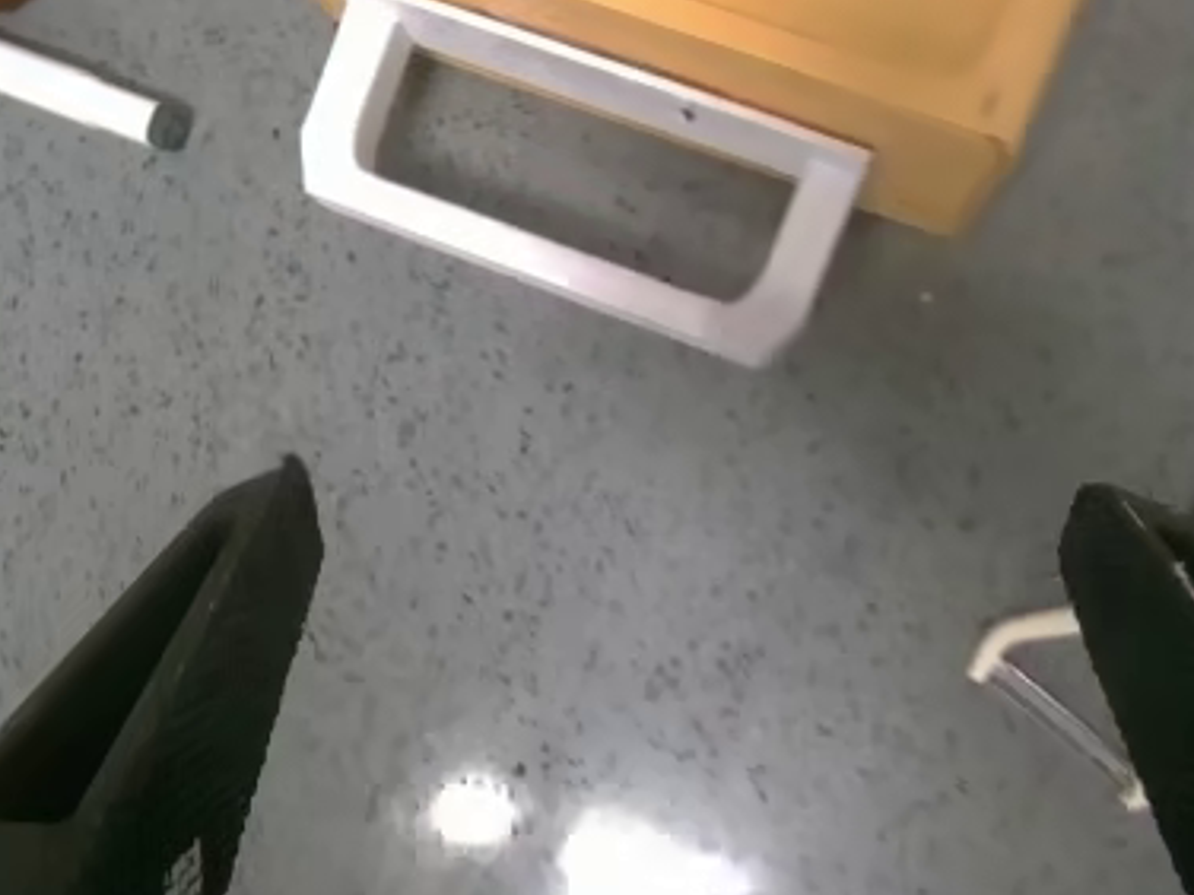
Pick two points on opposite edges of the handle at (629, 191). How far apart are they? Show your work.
True size ≈ 14.5 cm
Edge pixels: (323, 77), (825, 265)
Size in pixels = √((825 - 323)² + (265 - 77)²) = 536 px
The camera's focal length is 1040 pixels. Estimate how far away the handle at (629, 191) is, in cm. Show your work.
Distance from the camera = focal length · true size / size in pixels = 1040 · 14.5 / 536 = 28.1 cm
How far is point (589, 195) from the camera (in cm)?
31.3
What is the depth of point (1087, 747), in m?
0.295
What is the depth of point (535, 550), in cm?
31.7
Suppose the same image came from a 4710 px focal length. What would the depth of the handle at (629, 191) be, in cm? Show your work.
Distance from the camera = focal length · true size / size in pixels = 4710 · 14.5 / 536 = 127.4 cm
